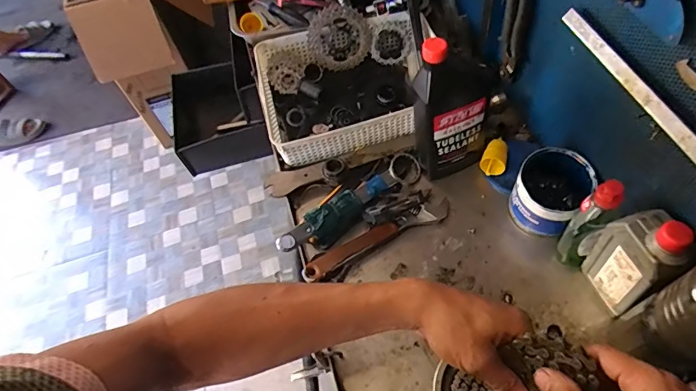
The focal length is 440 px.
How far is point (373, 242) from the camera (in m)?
0.64
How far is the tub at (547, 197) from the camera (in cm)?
65.1
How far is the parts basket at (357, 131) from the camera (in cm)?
79.4
